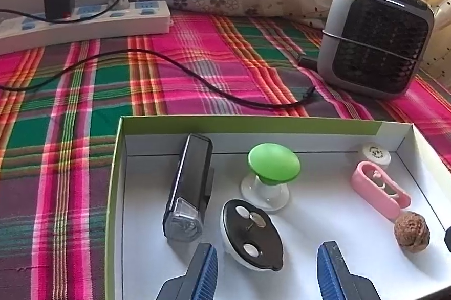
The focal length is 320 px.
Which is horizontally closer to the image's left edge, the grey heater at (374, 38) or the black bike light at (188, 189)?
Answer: The black bike light
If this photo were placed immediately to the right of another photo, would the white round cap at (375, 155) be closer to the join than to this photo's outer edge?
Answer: No
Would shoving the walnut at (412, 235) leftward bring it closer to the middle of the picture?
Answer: Yes
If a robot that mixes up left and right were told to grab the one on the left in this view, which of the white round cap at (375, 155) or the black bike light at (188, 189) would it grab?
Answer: The white round cap
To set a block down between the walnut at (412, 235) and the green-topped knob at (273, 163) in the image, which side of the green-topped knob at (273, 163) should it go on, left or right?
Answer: Right
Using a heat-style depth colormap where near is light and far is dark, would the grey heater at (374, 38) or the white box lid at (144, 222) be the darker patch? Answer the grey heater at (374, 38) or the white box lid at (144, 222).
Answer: The grey heater
